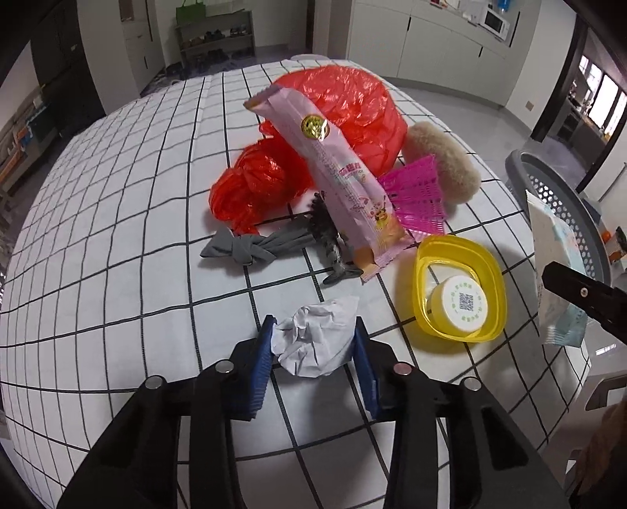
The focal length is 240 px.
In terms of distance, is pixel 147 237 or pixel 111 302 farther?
pixel 147 237

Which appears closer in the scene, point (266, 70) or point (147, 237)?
point (147, 237)

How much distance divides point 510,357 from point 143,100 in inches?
25.54

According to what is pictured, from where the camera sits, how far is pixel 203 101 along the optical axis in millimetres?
265

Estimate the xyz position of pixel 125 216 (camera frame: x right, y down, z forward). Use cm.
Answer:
(-16.6, -4.0, 16.2)

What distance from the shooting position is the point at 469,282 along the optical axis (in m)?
0.130

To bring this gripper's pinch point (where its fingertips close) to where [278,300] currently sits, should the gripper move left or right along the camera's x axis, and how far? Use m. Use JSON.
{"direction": "left", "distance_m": 0.020}

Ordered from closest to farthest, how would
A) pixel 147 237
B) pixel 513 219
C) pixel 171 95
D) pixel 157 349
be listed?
pixel 157 349 < pixel 147 237 < pixel 513 219 < pixel 171 95

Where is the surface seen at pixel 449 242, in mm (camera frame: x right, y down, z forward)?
(93, -14, 146)

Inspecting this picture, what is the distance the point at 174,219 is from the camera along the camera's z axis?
6.32 inches

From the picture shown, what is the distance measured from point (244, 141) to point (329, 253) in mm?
153

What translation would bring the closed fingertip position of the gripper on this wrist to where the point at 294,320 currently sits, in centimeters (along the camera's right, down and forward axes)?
(-0.8, -0.9, -2.7)

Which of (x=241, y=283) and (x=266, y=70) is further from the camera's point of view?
(x=266, y=70)

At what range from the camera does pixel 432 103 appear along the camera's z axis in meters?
1.314

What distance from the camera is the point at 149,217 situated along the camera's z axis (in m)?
0.161

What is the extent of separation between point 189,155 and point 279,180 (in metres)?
0.137

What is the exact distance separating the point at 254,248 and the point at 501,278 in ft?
0.537

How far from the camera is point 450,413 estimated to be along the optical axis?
0.061m

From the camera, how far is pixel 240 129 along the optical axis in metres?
0.221

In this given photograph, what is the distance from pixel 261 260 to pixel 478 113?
231.8 cm

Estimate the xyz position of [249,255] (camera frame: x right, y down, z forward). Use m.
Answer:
(-0.036, -0.004, 0.131)

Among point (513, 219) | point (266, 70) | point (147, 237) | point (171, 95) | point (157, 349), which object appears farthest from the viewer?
point (266, 70)

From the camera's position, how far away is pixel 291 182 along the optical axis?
13.7cm

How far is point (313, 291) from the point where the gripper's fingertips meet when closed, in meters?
0.020

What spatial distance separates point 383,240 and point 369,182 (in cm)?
3.5

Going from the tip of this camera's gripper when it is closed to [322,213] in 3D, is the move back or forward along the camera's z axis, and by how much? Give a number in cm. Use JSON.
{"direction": "forward", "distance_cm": 2.3}

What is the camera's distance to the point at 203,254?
5.28 inches
